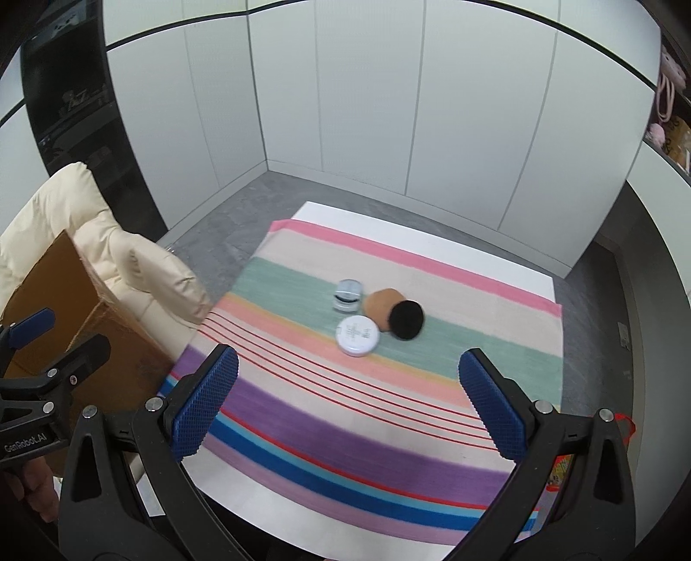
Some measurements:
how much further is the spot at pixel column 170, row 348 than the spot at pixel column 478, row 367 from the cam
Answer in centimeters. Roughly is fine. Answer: 29 centimeters
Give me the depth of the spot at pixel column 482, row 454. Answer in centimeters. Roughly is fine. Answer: 24 centimeters
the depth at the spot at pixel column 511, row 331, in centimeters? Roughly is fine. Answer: 35 centimeters
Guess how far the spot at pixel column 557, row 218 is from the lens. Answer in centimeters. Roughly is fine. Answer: 84 centimeters
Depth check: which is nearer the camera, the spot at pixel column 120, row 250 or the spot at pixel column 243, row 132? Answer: the spot at pixel column 120, row 250
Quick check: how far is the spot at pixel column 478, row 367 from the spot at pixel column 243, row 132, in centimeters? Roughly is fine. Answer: 155 centimeters
